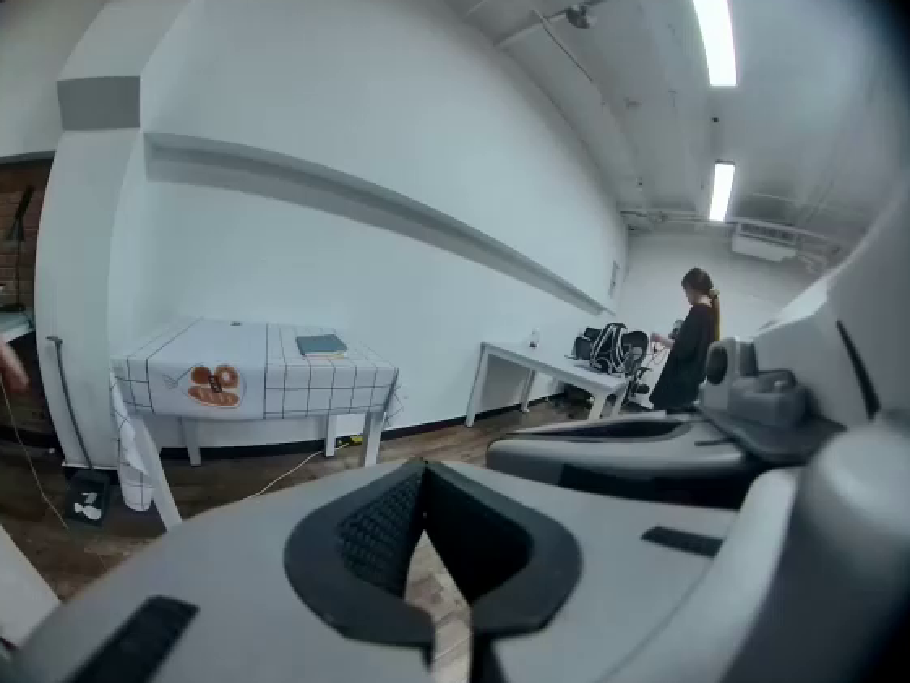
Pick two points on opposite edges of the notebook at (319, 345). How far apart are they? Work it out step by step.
True span ≈ 15.4 cm
Edge pixels: (299, 347), (344, 344)
Apparent span = √((344 − 299)² + (347 − 344)²) = 45 px
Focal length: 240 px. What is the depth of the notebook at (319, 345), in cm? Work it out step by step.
Depth = focal length × true span ÷ apparent span = 240 × 15.4 ÷ 45 = 82.1 cm
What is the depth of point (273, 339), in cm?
80.0
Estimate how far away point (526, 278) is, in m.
2.082
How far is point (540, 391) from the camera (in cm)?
280.3
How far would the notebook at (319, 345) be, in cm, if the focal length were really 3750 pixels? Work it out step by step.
Depth = focal length × true span ÷ apparent span = 3750 × 15.4 ÷ 45 = 1283.3 cm
